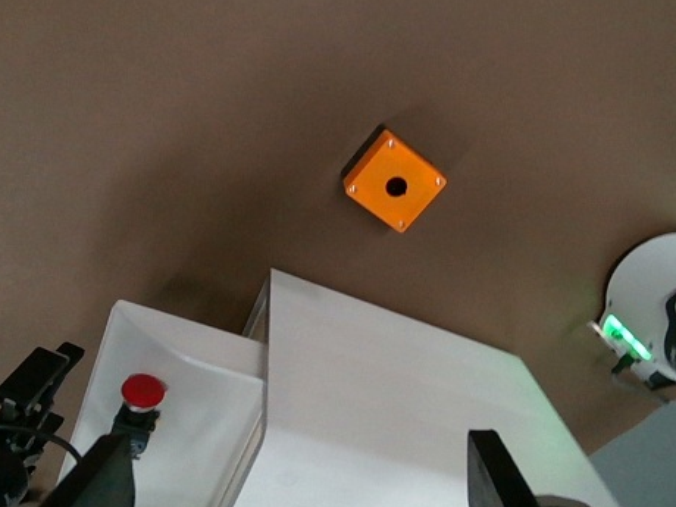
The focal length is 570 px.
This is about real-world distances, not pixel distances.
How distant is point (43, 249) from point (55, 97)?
0.181 meters

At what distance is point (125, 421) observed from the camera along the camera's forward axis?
1.778 ft

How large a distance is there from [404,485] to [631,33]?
1.655ft

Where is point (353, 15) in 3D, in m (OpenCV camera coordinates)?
(0.015, -0.238, 0.560)

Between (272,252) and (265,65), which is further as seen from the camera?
(272,252)

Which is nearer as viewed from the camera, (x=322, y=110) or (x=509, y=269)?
(x=322, y=110)

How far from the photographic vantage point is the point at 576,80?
606 millimetres

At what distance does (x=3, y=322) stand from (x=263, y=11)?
491 millimetres

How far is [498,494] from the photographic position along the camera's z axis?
11.9cm

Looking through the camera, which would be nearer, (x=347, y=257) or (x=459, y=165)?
(x=459, y=165)

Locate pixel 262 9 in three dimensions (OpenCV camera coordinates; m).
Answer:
(-0.075, -0.240, 0.551)

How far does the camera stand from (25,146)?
0.597 m

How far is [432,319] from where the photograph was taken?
73.8 centimetres

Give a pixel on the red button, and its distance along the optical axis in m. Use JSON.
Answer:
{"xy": [141, 391], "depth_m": 0.532}

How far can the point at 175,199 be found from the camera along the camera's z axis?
0.638 m

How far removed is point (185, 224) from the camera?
653 mm

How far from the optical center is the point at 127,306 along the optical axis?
1.678 ft

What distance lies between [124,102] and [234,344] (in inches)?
11.03
